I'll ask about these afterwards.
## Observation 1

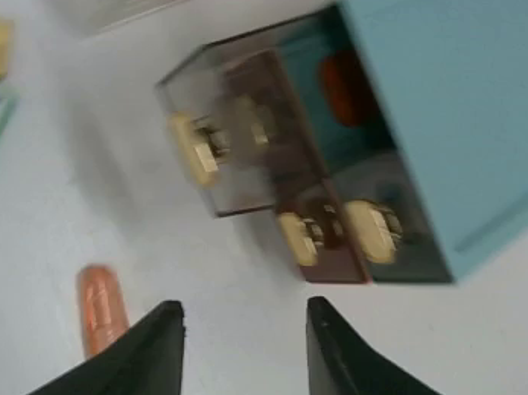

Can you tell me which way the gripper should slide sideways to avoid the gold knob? left
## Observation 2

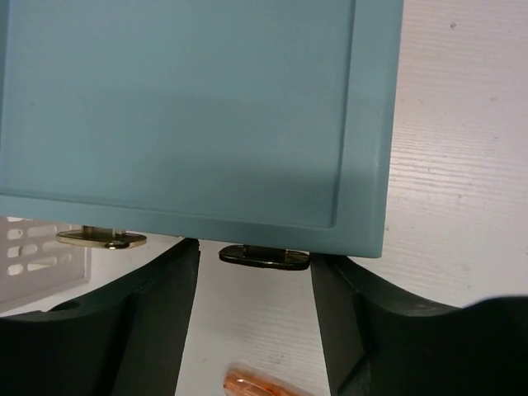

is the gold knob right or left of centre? left
